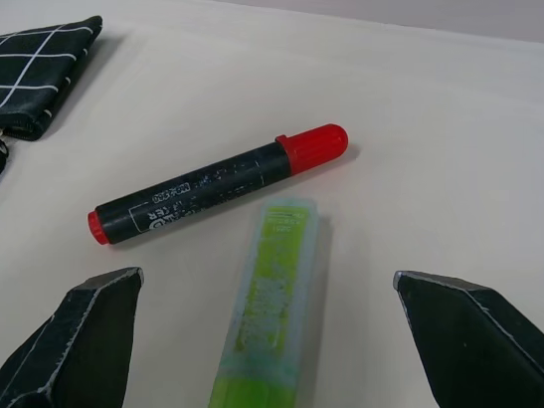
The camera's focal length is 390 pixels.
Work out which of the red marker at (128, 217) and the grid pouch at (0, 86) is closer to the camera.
the red marker
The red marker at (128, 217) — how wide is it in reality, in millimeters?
~19 millimeters
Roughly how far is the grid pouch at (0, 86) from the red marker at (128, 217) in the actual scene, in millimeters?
~169 millimeters
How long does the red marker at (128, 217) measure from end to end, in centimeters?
~13 centimeters
